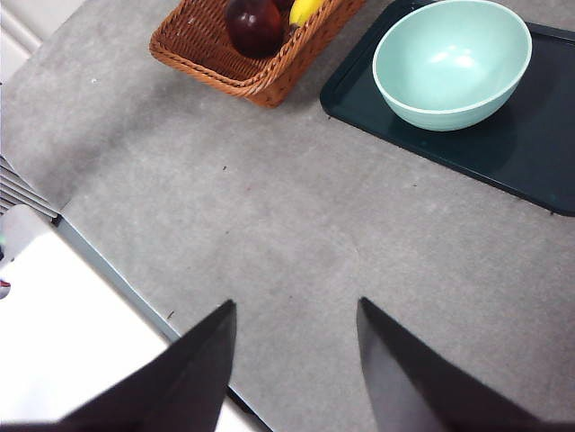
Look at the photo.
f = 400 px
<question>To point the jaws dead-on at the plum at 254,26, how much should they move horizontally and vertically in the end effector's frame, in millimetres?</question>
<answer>43 millimetres left / 102 millimetres up</answer>
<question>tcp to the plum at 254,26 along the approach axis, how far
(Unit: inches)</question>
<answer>14.8 inches</answer>
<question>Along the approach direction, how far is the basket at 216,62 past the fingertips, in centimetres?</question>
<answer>43.2 centimetres</answer>
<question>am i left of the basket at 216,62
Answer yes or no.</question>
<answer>no</answer>
